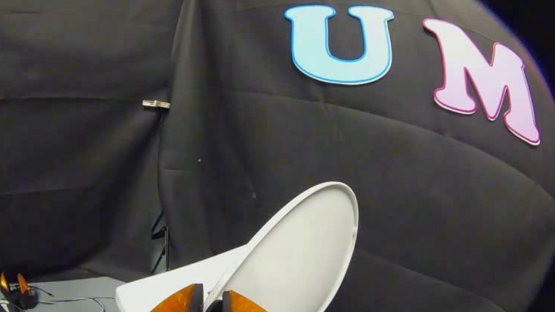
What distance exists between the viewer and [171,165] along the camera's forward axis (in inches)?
37.94

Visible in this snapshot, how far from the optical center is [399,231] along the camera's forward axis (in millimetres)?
565

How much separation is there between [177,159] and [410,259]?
0.95 metres

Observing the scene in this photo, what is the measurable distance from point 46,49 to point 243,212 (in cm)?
102.0

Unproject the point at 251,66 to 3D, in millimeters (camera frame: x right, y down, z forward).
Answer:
(-74, -367, 825)

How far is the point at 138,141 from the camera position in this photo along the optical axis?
2.863 ft

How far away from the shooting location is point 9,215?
0.44 meters

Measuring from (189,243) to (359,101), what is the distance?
0.95 m

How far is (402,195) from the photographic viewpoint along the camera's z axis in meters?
0.57

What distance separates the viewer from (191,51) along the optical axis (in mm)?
959

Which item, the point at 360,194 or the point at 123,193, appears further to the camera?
the point at 123,193

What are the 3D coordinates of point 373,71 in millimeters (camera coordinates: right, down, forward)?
(274, -268, 601)

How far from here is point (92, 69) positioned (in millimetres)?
651

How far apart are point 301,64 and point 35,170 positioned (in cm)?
97.2

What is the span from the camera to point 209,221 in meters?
1.00

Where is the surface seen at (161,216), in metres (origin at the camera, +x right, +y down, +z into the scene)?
(-0.519, 0.310, 0.987)

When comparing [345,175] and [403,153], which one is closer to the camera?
[403,153]

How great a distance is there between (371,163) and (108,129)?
0.89 m

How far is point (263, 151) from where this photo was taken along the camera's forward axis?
0.81 metres

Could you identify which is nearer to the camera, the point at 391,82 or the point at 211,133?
the point at 391,82

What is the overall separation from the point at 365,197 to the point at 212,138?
0.64 meters
